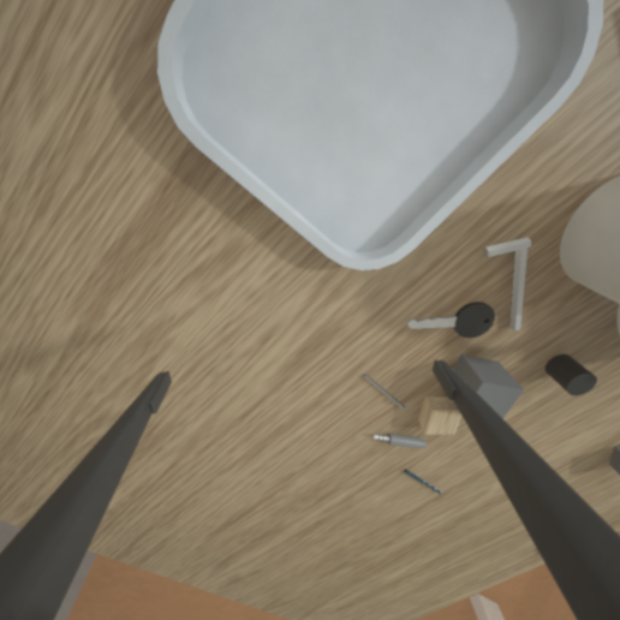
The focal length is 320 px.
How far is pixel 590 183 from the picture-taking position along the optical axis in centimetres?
18.1

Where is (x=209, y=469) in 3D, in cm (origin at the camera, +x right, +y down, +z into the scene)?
(-8.8, 13.9, 28.3)

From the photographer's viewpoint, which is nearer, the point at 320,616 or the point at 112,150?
the point at 112,150

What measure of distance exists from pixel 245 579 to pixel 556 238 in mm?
464

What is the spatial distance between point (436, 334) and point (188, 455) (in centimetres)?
22.6

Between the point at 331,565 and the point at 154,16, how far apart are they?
0.49 m

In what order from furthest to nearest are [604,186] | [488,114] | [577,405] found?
[577,405]
[604,186]
[488,114]

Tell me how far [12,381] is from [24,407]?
0.084 feet

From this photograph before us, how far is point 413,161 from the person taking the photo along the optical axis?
0.17m

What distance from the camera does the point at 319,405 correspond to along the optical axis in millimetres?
253

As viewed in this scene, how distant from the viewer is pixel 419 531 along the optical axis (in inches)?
13.72

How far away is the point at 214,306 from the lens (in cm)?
20.7

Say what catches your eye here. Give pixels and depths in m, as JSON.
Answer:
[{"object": "plug", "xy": [403, 440], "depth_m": 0.266}, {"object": "hex key", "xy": [517, 274], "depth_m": 0.201}, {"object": "block", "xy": [489, 382], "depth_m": 0.210}, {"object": "tray", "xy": [373, 87], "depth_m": 0.151}, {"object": "cap", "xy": [571, 375], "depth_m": 0.224}]

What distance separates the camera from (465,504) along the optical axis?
0.33m

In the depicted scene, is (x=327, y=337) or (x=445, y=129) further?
(x=327, y=337)

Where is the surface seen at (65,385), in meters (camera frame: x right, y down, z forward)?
(-0.176, 0.054, 0.232)

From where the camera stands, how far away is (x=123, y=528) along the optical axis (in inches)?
12.57

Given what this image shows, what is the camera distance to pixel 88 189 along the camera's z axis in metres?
0.17
